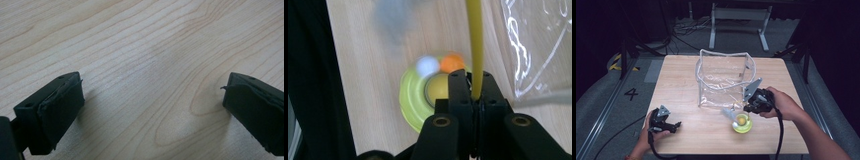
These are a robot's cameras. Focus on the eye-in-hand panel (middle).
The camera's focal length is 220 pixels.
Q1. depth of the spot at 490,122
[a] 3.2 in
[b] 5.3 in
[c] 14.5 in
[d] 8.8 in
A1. a

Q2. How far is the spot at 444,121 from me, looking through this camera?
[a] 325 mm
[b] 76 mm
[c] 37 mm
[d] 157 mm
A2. b

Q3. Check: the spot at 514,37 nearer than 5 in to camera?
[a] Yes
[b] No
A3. b

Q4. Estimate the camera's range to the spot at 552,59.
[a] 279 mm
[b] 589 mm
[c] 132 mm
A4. a

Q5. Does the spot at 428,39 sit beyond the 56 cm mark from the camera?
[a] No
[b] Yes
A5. a

